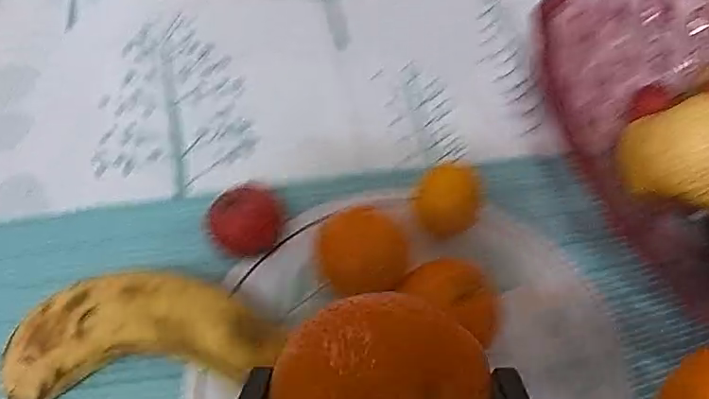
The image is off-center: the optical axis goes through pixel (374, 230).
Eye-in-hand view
Q1. What are the camera-frame x, y, z coordinates of the banana, in mm? The axes are x right, y down, z forward.
A1. (-97, 32, 209)

